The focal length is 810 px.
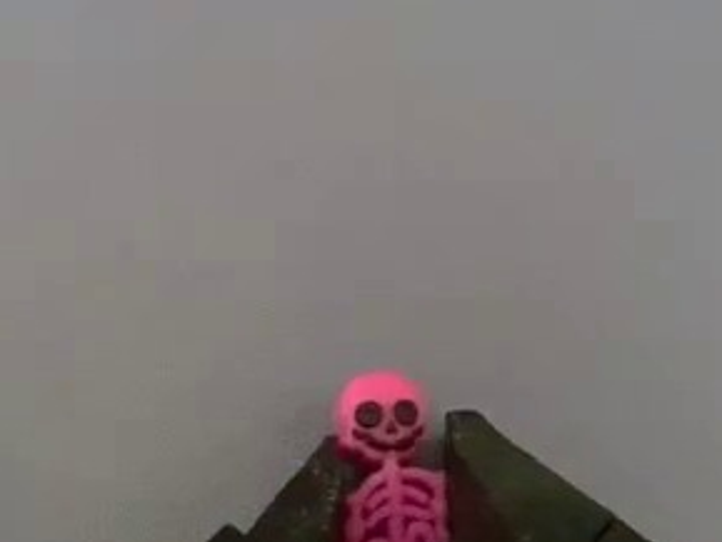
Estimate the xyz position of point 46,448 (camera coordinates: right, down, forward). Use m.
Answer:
(-0.040, 0.023, 0.099)

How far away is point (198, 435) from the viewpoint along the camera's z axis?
0.333 ft

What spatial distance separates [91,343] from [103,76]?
0.040m

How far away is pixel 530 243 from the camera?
115 millimetres

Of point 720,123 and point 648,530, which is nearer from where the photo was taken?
point 648,530

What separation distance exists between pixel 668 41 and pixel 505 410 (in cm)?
6.3

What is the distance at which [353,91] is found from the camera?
0.120 meters

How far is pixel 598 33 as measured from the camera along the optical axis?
127 millimetres

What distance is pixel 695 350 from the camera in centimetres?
11.2

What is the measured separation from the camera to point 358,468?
100 mm

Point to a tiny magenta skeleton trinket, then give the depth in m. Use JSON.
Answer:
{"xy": [380, 415], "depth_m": 0.102}

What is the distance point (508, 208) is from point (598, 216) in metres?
0.013

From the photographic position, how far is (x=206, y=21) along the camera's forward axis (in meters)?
0.121

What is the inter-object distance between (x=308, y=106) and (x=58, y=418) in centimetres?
5.6

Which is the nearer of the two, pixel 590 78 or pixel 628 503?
pixel 628 503

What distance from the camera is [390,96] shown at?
0.120m

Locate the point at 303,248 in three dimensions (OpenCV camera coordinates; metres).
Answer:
(-0.008, -0.003, 0.111)
